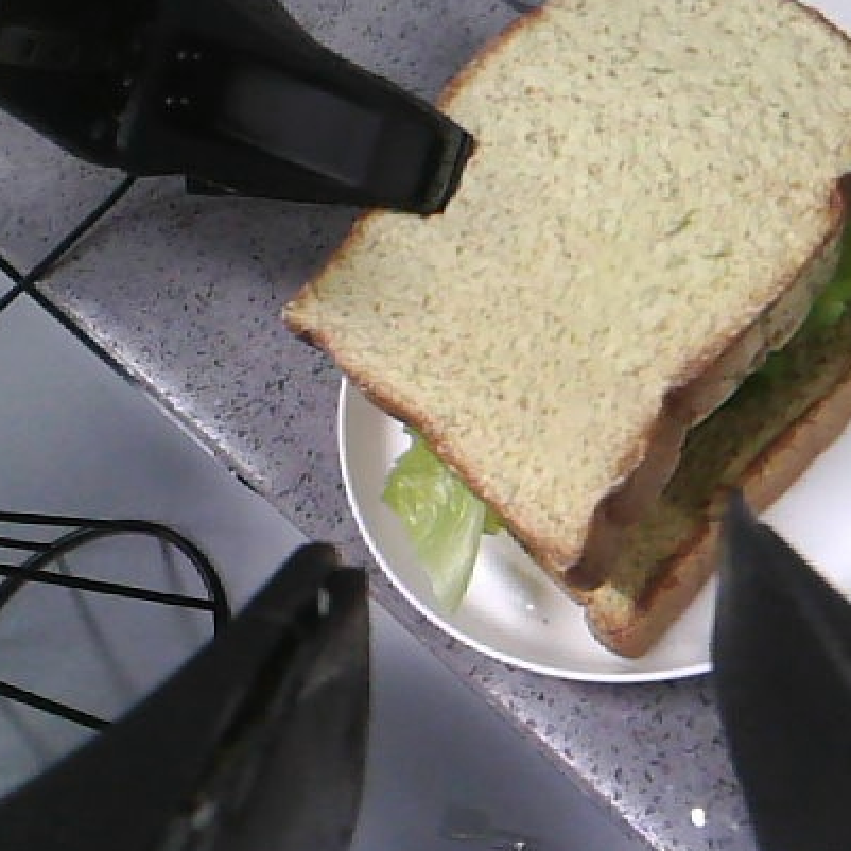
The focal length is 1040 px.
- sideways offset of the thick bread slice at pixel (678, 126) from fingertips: Right 3.6 centimetres.
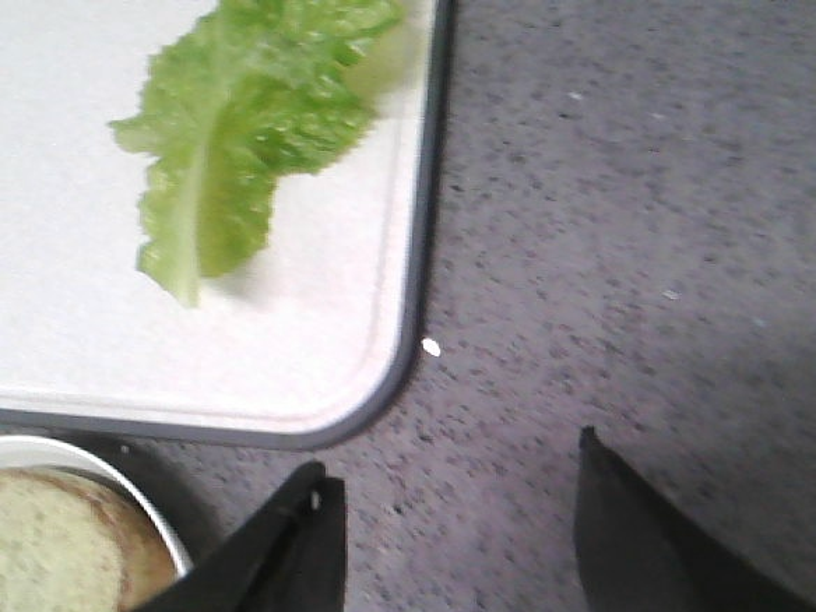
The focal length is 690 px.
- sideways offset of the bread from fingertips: Left 11.8 centimetres.
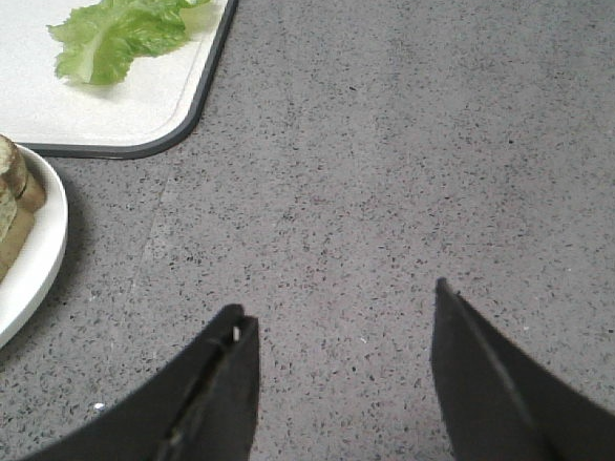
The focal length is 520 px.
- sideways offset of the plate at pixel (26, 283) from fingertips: Left 17.2 centimetres.
